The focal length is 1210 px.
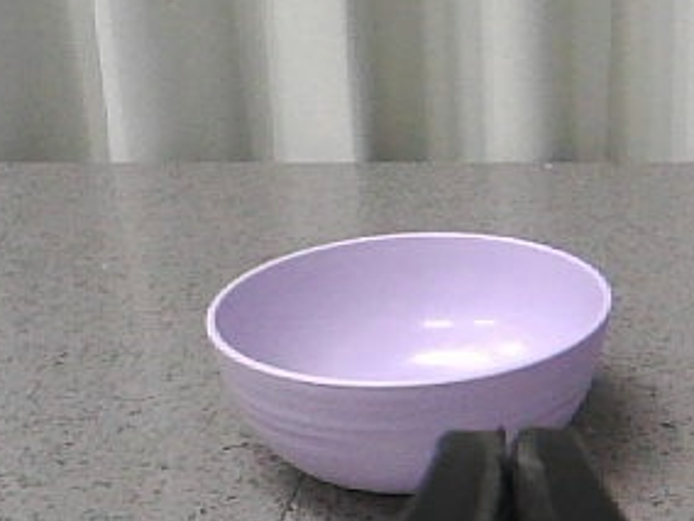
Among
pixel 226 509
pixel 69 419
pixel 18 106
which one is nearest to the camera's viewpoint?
pixel 226 509

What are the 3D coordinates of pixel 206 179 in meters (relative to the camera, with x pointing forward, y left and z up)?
(0.782, 0.087, 0.051)

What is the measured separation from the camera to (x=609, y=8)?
0.762m

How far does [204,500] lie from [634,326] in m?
0.202

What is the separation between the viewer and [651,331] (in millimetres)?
504

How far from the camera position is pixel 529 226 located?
0.648 m

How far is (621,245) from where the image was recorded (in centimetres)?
60.7

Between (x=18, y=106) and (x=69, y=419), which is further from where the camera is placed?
(x=18, y=106)

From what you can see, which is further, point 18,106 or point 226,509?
point 18,106

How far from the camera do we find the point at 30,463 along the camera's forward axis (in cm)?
44.4

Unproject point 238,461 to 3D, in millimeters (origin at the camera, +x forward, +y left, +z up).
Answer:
(428, 36, -68)

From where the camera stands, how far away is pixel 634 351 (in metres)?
0.484

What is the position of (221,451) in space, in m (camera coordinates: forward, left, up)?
(0.437, 0.043, -0.066)

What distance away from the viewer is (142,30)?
0.817m

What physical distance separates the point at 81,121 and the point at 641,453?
57.4 centimetres

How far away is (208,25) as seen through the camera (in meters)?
0.831

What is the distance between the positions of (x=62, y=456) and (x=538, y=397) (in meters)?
0.181

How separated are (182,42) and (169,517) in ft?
1.607

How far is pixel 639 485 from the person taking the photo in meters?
0.387

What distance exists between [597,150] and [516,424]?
1.535 feet

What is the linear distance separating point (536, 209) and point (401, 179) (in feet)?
0.346

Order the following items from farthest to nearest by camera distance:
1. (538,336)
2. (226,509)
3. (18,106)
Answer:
(18,106), (538,336), (226,509)
